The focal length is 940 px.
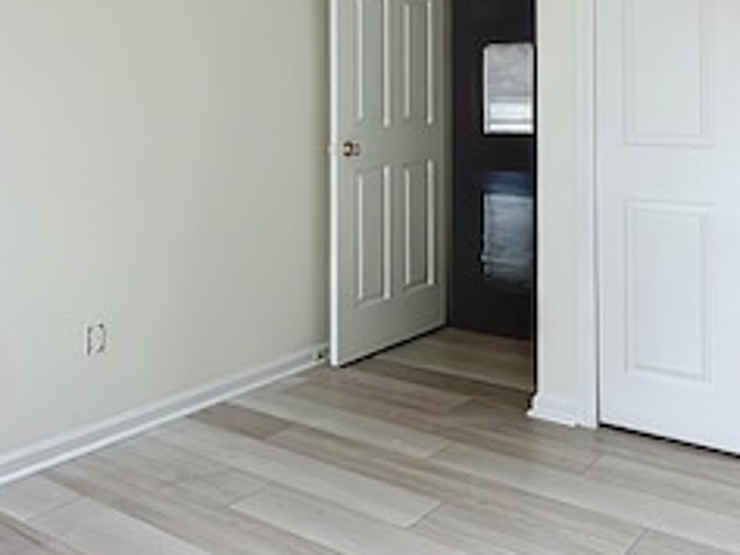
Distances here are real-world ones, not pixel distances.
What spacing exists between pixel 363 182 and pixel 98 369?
149 centimetres

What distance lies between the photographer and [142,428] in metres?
3.50

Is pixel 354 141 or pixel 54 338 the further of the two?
pixel 354 141

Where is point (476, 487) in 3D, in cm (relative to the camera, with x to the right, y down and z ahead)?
(33, 65, 290)

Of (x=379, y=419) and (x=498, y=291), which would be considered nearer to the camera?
(x=379, y=419)

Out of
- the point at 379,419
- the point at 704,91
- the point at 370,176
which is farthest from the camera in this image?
the point at 370,176

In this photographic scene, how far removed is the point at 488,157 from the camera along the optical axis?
15.5ft

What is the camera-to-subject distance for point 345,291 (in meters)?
4.21

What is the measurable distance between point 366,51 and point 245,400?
5.30ft

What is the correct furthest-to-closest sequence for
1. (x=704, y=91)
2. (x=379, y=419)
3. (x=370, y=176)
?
(x=370, y=176)
(x=379, y=419)
(x=704, y=91)

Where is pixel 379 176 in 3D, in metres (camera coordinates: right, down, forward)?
(0.05, -0.47, 4.36)

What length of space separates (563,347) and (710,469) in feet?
2.29

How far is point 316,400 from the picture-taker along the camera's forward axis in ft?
12.4

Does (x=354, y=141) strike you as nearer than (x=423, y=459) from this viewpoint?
No

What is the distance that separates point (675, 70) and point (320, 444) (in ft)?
5.75

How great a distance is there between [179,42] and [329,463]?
5.34 ft

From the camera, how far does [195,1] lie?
3550mm

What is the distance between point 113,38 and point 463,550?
2.06 m

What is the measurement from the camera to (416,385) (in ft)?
13.0

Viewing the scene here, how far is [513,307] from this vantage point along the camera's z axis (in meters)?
4.72

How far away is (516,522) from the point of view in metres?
2.65

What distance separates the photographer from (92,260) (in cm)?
331

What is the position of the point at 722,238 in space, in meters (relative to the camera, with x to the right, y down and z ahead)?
(1.16, -0.13, 3.00)
